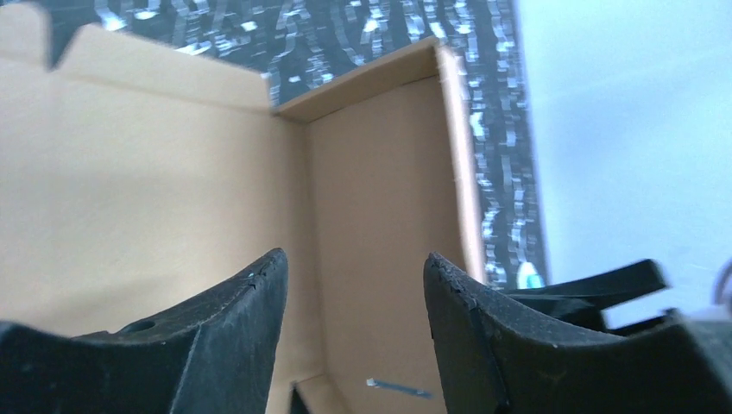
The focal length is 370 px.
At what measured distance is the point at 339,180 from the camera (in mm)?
276

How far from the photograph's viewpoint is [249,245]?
0.823ft

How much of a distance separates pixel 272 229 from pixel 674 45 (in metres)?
0.71

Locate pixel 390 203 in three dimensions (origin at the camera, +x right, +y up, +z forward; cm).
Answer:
(2.1, 0.5, 24.7)

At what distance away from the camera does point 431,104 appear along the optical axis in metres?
0.23

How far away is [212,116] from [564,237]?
0.69 metres

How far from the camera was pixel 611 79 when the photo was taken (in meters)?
0.65

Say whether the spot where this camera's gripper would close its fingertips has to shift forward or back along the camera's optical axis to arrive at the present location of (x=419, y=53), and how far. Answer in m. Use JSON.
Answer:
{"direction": "forward", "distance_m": 0.057}

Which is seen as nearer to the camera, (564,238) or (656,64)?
(656,64)

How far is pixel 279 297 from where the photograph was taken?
0.439 ft

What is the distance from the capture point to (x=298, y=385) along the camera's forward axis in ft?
0.88

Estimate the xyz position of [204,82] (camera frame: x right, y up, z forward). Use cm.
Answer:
(-10.0, 8.2, 23.8)

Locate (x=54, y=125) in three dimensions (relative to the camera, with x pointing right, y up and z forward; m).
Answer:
(-0.148, 0.041, 0.179)

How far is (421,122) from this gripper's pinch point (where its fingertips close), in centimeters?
11.5

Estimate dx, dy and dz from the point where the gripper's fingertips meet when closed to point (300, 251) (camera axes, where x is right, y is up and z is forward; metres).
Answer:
(-0.042, -0.013, 0.132)

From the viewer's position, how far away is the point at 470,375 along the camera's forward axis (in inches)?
3.36

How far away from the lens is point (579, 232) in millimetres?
698

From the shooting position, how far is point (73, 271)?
180 millimetres

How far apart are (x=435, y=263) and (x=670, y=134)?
69.1 centimetres

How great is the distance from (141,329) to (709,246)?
780 mm

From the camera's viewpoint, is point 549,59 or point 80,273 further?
point 549,59

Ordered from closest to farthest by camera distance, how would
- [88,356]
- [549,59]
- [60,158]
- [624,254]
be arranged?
1. [88,356]
2. [60,158]
3. [624,254]
4. [549,59]

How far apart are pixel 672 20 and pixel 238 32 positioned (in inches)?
27.50

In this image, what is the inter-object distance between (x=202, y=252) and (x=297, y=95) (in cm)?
14.2

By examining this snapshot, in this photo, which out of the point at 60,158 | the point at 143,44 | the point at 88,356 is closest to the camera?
the point at 88,356

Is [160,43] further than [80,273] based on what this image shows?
Yes

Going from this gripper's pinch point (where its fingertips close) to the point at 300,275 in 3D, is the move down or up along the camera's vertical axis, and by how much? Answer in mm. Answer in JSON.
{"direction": "down", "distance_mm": 31}
